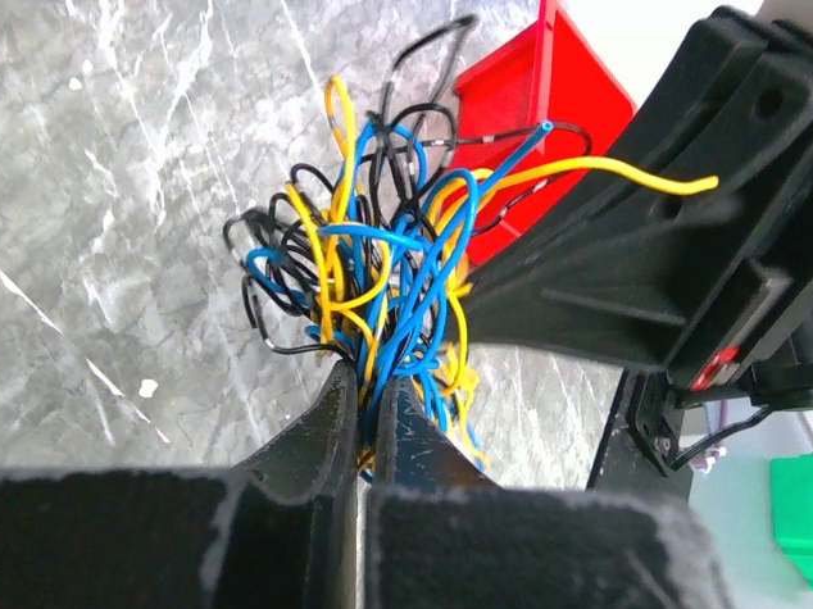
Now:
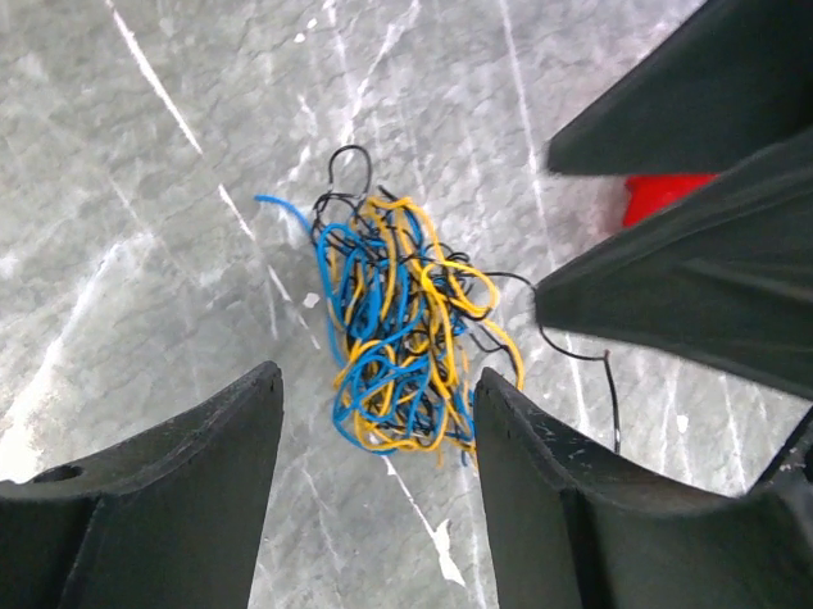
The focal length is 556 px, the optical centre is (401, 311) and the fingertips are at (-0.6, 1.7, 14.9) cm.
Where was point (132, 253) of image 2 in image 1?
out of view
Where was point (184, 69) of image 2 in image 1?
out of view
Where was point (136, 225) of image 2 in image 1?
out of view
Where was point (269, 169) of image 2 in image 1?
[65, 244]
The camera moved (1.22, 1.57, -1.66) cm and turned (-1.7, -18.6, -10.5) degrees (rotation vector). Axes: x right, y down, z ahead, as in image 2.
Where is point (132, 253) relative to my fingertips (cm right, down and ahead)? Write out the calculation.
In image 1: out of view, so can't triangulate
Estimated depth ≈ 21.3 cm
Right of the camera = (x − centre x) × depth / focal length = (132 − 401) × 21.3 / 556 = -10.3 cm
Down from the camera = (y − centre y) × depth / focal length = (253 − 311) × 21.3 / 556 = -2.2 cm
Offset = (right, down, depth) − fingertips = (-10.3, -2.2, 21.3) − (-0.6, 1.7, 14.9) = (-9.7, -3.9, 6.4) cm
Would the fingertips close on that exact spot? no
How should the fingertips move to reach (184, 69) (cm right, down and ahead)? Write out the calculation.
In image 1: out of view, so can't triangulate
Estimated depth ≈ 22.9 cm
Right of the camera = (x − centre x) × depth / focal length = (184 − 401) × 22.9 / 556 = -8.9 cm
Down from the camera = (y − centre y) × depth / focal length = (69 − 311) × 22.9 / 556 = -10.0 cm
Offset = (right, down, depth) − fingertips = (-8.9, -10.0, 22.9) − (-0.6, 1.7, 14.9) = (-8.3, -11.7, 8.0) cm
Would the fingertips close on that exact spot? no
